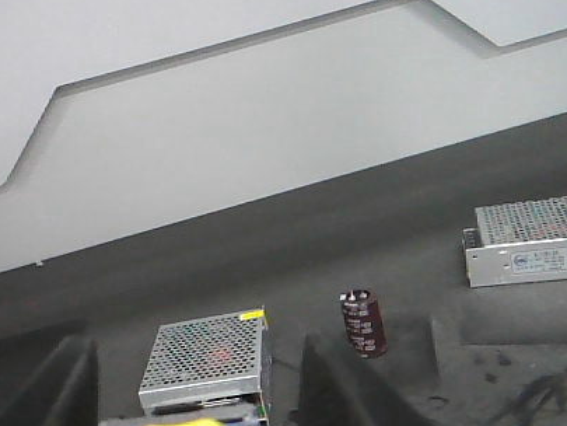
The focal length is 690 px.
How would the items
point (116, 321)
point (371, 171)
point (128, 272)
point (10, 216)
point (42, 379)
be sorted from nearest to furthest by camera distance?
point (42, 379) → point (116, 321) → point (128, 272) → point (10, 216) → point (371, 171)

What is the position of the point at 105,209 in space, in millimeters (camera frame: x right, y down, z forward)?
(-258, -4, 983)

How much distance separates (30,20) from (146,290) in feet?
1.229

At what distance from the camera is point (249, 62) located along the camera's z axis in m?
0.961

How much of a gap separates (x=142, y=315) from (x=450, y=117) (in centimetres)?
57.7

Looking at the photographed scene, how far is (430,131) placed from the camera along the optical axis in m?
1.072

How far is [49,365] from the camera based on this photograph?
10.0 centimetres

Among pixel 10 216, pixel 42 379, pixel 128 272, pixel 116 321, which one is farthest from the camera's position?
pixel 10 216

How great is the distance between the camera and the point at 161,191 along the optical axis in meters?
0.996

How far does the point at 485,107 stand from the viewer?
1082 mm

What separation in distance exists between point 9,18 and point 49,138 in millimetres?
166

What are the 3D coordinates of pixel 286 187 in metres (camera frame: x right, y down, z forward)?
(0.003, -0.038, 1.044)

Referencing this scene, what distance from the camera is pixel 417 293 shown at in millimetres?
671

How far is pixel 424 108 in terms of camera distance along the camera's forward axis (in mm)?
1057

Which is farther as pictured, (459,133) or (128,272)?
(459,133)

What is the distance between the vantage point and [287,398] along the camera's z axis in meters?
0.556

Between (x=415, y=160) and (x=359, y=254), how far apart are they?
1.035ft

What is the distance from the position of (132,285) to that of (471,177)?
0.458 meters

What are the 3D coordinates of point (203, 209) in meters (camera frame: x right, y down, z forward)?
(-0.119, -0.004, 1.022)

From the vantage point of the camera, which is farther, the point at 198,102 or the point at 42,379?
the point at 198,102

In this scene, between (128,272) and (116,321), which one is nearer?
(116,321)

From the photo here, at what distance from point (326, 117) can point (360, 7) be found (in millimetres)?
156

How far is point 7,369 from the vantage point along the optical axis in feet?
2.266
